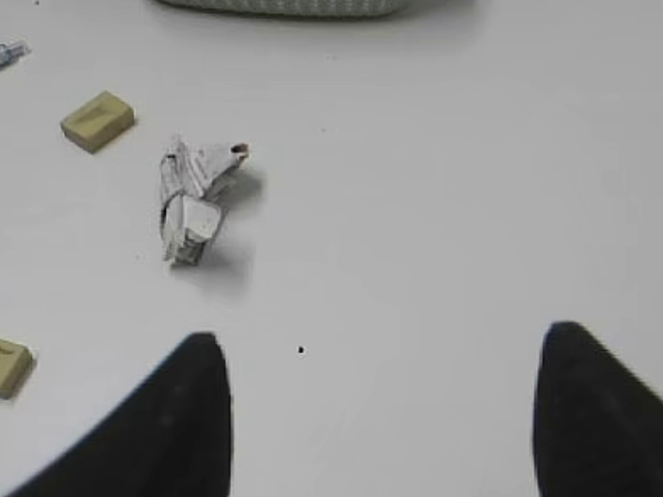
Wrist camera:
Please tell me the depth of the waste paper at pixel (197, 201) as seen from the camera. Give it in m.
Roughly 0.391m.
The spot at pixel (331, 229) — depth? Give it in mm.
414mm or so.
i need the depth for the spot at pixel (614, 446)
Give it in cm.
Maybe 8.7cm.
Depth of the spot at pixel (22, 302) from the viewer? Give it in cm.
39.3cm.
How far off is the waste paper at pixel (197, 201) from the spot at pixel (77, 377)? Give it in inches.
~3.6in
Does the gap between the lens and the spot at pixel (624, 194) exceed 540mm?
No
